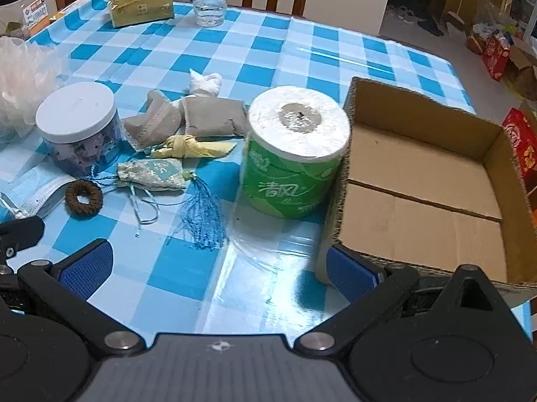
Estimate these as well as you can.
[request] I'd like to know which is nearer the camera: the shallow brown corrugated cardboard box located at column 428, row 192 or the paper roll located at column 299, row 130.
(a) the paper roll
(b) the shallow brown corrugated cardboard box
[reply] a
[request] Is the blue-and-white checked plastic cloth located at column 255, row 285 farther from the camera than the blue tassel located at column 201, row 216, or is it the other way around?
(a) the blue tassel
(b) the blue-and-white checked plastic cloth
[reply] a
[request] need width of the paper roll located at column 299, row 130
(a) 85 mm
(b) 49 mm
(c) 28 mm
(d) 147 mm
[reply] a
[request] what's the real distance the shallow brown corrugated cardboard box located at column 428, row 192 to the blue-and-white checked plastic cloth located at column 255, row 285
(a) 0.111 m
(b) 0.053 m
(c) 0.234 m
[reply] c
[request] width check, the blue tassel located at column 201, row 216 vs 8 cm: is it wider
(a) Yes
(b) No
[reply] b
